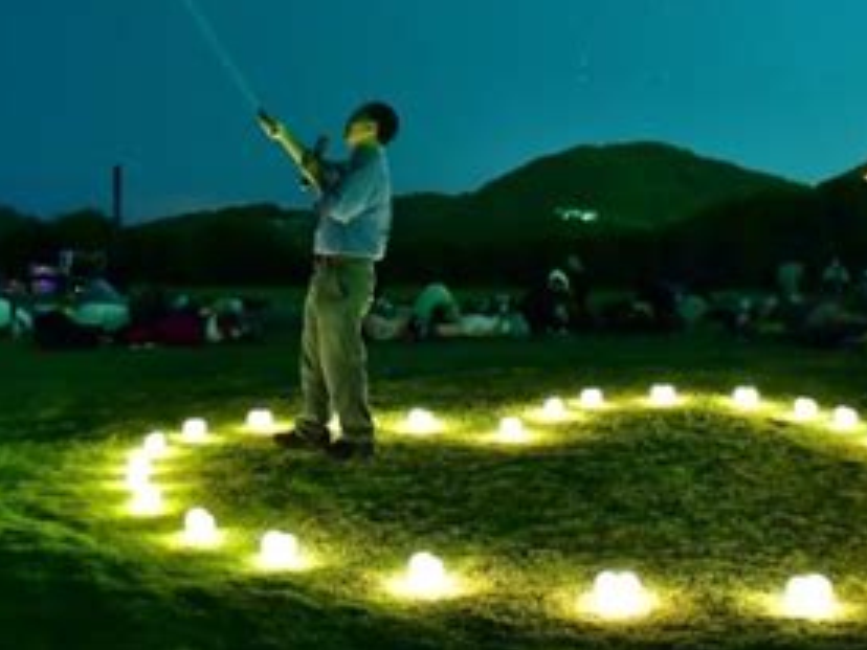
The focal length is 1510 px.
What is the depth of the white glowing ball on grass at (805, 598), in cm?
619.1
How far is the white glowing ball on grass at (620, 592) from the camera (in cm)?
611.3
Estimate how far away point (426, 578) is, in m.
6.40
